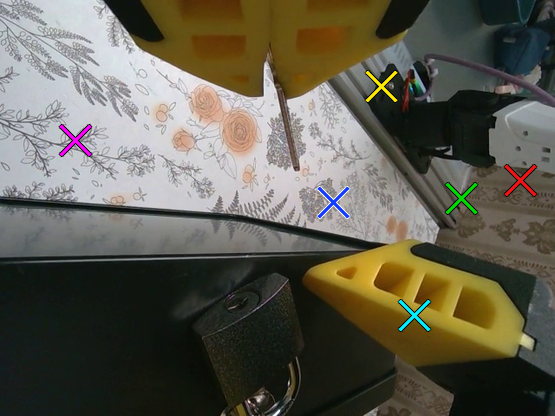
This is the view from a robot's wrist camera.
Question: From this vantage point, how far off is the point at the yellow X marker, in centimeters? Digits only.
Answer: 44.4

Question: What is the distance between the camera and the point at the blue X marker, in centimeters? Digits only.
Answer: 42.2

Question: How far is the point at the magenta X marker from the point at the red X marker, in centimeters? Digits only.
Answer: 77.3

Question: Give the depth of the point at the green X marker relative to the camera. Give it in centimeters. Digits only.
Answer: 73.0

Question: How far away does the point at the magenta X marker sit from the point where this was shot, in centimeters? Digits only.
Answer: 22.3

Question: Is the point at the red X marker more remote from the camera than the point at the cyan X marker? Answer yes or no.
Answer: Yes.

